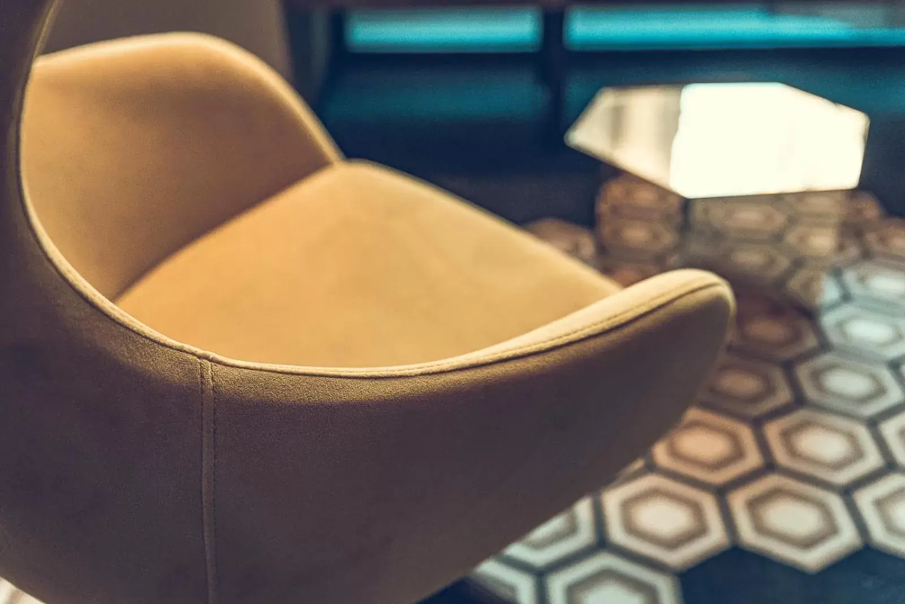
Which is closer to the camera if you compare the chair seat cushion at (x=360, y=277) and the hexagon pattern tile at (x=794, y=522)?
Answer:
The chair seat cushion
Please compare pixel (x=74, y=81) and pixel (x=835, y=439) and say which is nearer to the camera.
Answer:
Pixel (x=74, y=81)
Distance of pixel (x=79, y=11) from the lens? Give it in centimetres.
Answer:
Approx. 142 cm
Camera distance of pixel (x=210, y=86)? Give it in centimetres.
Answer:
Approx. 139 cm
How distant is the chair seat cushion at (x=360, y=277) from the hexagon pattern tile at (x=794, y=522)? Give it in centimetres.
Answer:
Approx. 66 cm
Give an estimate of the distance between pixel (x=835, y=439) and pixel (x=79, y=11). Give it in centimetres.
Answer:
Approx. 114 cm
